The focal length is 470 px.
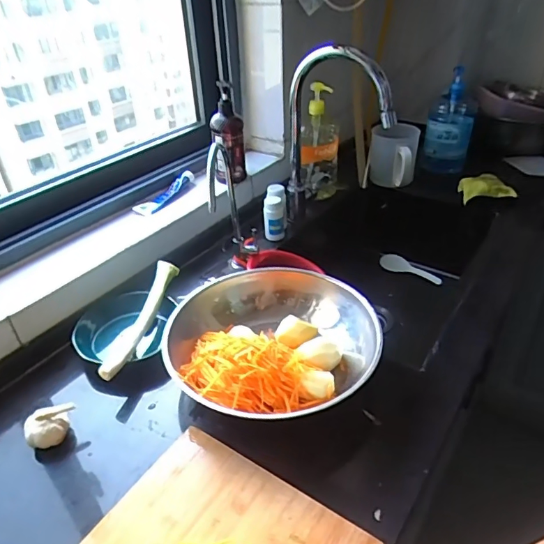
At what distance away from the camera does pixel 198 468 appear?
0.56 metres

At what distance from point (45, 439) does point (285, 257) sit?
1.799 ft

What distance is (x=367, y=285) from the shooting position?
3.930 feet

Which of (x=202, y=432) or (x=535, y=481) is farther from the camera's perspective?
(x=535, y=481)

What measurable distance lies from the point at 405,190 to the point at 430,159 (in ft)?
0.48

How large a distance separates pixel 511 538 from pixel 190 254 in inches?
44.75

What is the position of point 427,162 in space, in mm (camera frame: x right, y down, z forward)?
(427, -302, 1283)

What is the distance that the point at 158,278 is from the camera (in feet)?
2.69

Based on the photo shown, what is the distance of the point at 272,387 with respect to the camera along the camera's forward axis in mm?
611

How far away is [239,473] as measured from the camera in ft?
1.80

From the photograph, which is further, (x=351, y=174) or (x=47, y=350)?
(x=351, y=174)

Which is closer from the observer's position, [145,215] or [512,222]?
[145,215]

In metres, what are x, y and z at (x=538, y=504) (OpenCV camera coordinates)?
(0.717, 0.626, 1.255)

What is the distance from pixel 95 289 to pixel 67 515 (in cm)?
38.7

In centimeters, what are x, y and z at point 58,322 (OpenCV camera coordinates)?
(-35.8, 8.5, 78.3)

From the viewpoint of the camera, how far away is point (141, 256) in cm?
88.0

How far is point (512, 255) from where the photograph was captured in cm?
108.9

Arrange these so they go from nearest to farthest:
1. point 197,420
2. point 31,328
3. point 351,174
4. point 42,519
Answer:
point 42,519 → point 197,420 → point 31,328 → point 351,174

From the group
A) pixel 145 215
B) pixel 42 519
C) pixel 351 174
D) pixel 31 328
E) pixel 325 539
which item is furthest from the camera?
pixel 351 174

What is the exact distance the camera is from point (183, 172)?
3.453 ft

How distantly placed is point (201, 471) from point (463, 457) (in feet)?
3.29

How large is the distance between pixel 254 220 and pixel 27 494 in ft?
2.26

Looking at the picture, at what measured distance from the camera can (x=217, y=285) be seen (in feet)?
2.55
